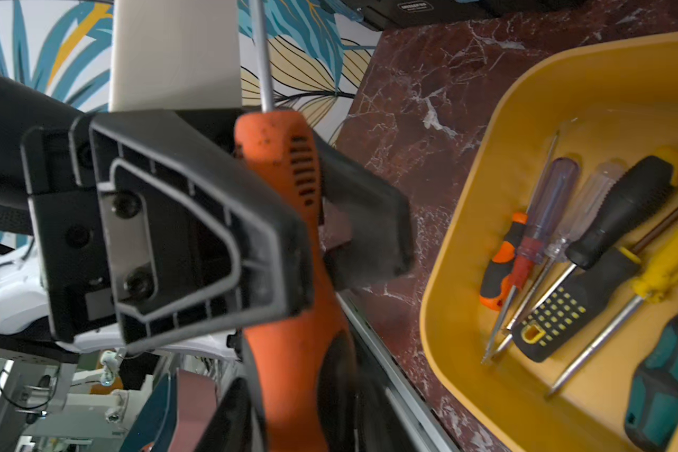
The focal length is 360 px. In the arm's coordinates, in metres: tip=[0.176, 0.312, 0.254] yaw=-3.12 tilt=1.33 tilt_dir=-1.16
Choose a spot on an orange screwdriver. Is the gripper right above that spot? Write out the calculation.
Orange screwdriver: at (301, 377)
Where the gripper would land: (657, 448)
Error right in the picture ~ 0.024 m (measured in the arm's xy plane; from this camera angle, the point appears left of the landing spot)
Error up in the picture ~ -0.002 m
Picture right, in the arm's axes = (cos(yaw), sin(yaw)) = (cos(-3.12), sin(-3.12)) = (-1.000, -0.022)
Picture up, in the arm's axes = (-sin(yaw), cos(yaw)) = (0.022, -1.000)
Move = error right * picture right + error up * picture up = 0.024 * (-1.000, -0.022) + (-0.002) * (0.022, -1.000) = (-0.024, 0.001) m
Goal = tip + move = (0.176, 0.312) + (-0.024, 0.001) = (0.152, 0.313) m
Distance to move = sqrt((-0.024)**2 + 0.001**2) = 0.024 m
Lined up (within 0.02 m)? 0.024 >= 0.02, so no
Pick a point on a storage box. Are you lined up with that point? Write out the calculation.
Storage box: at (439, 322)
Where the gripper would land: (657, 448)
Error right in the picture ~ -0.101 m
Error up in the picture ~ 0.087 m
Picture right, in the arm's axes = (cos(yaw), sin(yaw)) = (cos(-3.12), sin(-3.12)) = (-1.000, -0.022)
Picture up, in the arm's axes = (-sin(yaw), cos(yaw)) = (0.022, -1.000)
Move = error right * picture right + error up * picture up = -0.101 * (-1.000, -0.022) + 0.087 * (0.022, -1.000) = (0.103, -0.085) m
Goal = tip + move = (0.176, 0.312) + (0.103, -0.085) = (0.279, 0.227) m
Distance to move = sqrt(0.103**2 + (-0.085)**2) = 0.134 m
Lined up (within 0.02 m)? 0.134 >= 0.02, so no
